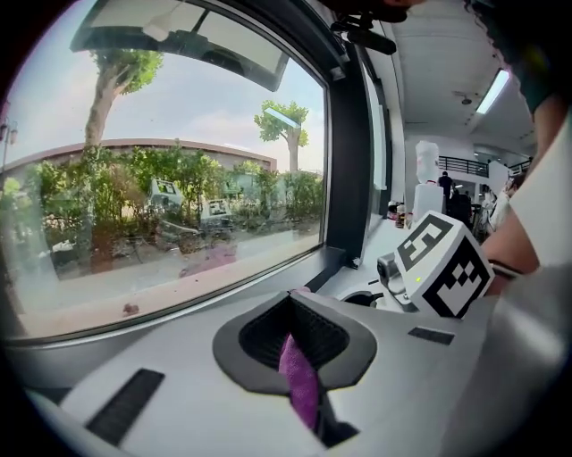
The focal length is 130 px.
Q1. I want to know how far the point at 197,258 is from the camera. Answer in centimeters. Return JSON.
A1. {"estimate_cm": 17.7}

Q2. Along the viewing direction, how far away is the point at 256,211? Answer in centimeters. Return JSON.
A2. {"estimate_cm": 24.6}

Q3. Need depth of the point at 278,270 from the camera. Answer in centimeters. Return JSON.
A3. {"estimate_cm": 27.6}

